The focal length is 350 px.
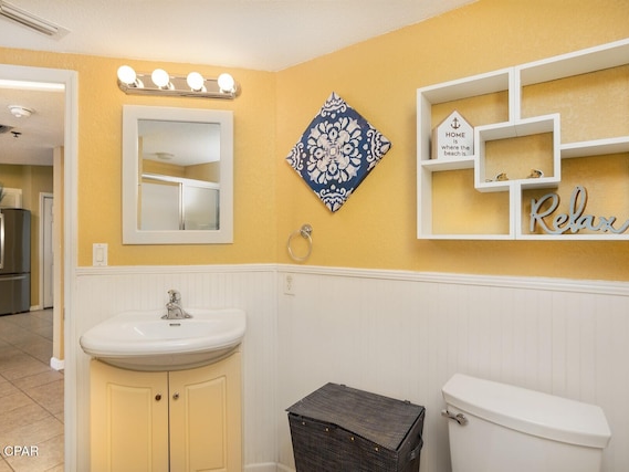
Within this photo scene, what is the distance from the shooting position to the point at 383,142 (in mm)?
1591

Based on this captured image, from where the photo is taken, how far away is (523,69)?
1180 millimetres

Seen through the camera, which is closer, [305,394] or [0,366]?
[305,394]

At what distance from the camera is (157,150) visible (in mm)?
1808

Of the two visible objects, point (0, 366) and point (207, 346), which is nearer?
point (207, 346)

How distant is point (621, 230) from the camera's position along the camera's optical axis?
1063mm

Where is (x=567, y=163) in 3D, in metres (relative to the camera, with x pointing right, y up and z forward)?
(0.88, 0.25, 1.21)

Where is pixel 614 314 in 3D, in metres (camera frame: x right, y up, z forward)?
(0.98, -0.26, 1.14)

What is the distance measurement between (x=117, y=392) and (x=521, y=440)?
5.10ft

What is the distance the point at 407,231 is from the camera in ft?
5.04

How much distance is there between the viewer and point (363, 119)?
1641mm

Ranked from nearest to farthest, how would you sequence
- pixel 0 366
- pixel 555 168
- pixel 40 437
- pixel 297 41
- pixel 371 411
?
1. pixel 555 168
2. pixel 371 411
3. pixel 297 41
4. pixel 40 437
5. pixel 0 366

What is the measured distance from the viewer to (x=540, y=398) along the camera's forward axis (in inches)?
44.7

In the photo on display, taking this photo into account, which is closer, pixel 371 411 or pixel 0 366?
pixel 371 411

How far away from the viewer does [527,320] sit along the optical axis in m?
1.27

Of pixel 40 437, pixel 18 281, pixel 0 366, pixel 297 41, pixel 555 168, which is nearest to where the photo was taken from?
pixel 555 168

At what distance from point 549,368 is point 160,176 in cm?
190

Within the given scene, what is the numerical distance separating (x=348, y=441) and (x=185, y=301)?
1068 mm

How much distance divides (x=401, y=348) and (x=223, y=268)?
982mm

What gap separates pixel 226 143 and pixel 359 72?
0.77 metres

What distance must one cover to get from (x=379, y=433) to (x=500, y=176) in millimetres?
1007

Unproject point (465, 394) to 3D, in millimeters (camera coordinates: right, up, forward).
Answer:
(509, -532, 1172)

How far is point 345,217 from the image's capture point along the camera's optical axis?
5.62ft
